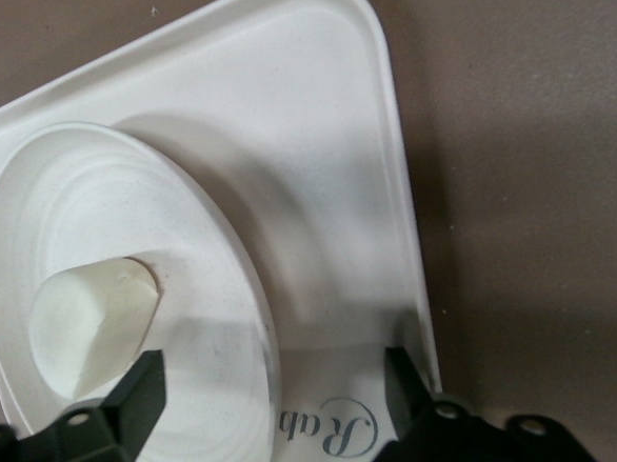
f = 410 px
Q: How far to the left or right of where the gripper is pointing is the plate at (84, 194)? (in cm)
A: left: 10.1 cm
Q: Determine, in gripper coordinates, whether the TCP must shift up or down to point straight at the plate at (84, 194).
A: up
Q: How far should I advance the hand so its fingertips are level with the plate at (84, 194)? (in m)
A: 0.054 m
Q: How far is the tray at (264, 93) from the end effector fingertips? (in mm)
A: 105 mm
